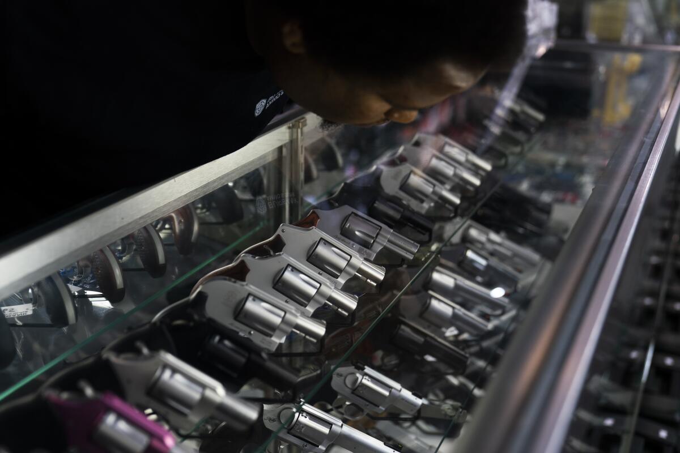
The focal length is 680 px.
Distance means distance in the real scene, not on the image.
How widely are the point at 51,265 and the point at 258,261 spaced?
0.74 ft

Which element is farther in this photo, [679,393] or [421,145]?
[679,393]

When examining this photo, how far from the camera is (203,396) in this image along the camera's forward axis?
0.62 metres

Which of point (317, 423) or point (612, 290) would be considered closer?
point (612, 290)

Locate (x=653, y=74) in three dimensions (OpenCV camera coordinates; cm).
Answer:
(88, -43, 190)

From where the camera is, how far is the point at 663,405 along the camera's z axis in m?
1.65

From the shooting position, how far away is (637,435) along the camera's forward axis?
5.12 ft

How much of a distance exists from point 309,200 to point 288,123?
0.44ft

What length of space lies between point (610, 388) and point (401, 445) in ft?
1.59

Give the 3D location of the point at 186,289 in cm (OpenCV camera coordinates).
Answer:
(-17, 7, 77)

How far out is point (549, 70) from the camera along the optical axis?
2117 mm

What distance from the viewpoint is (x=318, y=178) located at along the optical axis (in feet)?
3.67

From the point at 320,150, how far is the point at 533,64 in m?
1.16

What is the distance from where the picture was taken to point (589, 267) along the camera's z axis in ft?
2.00

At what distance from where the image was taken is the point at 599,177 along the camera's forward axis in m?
0.95

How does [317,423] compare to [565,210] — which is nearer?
[317,423]

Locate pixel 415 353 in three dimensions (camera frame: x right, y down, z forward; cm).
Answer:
(11, 19, 102)

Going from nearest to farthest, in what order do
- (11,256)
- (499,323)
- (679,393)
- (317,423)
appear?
(11,256) < (317,423) < (499,323) < (679,393)

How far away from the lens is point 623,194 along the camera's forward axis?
82 centimetres

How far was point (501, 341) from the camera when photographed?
94 cm

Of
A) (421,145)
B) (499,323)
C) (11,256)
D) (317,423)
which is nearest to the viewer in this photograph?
(11,256)

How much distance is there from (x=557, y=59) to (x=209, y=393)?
1872 mm

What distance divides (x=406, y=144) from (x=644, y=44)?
145cm
